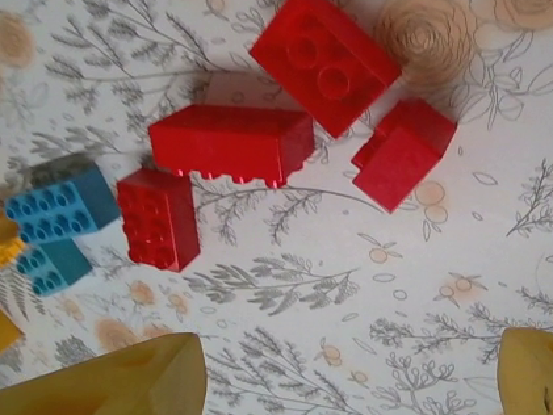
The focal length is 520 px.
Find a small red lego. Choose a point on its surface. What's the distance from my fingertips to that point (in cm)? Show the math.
Where the fingertips would meet: pixel (351, 353), depth ≈ 9.3 cm
Small red lego: pixel (155, 198), depth ≈ 25.0 cm
Ahead = object depth − fingertip depth = 25.0 − 9.3 = 15.7 cm
Right of the fingertips ≈ -9.4 cm
Down from the fingertips ≈ -1.6 cm
Distance = √(ahead² + right² + down²) = √(15.7² + (-9.4)² + (-1.6)²) = 18.4 cm
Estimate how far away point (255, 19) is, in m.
0.214
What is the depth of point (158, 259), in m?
0.264
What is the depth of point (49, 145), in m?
0.292
